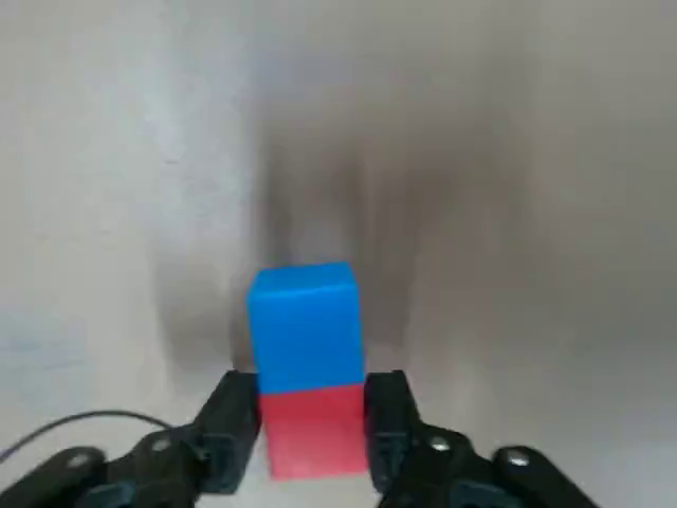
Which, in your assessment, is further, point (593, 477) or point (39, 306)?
point (593, 477)

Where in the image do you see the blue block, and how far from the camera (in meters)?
(307, 333), 0.131 meters

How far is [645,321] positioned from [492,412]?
0.079 m

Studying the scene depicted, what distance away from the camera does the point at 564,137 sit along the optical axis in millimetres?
155

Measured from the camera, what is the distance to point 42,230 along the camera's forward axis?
0.484 ft

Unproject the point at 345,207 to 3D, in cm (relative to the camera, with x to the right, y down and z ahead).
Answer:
(0.1, -1.9, 15.5)

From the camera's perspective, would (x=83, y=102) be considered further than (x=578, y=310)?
No

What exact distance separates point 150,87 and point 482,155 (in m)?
0.121

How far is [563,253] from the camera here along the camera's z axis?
0.169m

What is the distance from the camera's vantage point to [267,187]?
0.151 metres

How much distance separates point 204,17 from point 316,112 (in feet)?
0.154

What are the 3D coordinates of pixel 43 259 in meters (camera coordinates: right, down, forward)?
(-0.111, 0.001, 0.151)

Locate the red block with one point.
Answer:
(315,440)

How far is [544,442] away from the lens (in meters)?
0.195

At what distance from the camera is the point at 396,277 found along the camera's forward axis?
0.165 meters

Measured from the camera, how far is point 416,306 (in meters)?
0.169

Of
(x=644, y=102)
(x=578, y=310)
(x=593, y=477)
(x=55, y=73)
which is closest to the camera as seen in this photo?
(x=55, y=73)

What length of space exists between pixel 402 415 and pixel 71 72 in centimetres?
15.1

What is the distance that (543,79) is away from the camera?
149mm
